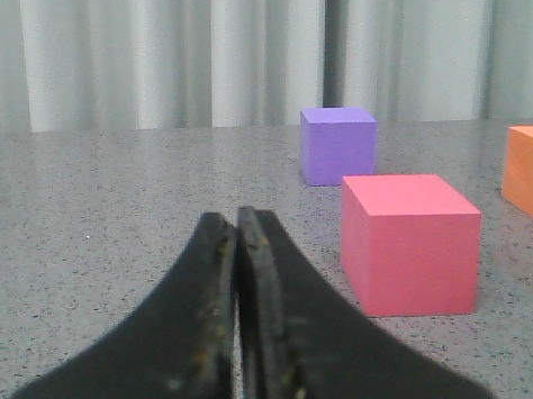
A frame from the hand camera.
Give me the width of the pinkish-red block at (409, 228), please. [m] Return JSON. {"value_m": 0.080}
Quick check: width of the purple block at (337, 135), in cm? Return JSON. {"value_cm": 6.7}
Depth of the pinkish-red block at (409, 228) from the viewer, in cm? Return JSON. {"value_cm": 29.2}
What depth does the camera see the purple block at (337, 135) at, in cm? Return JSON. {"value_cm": 49.2}
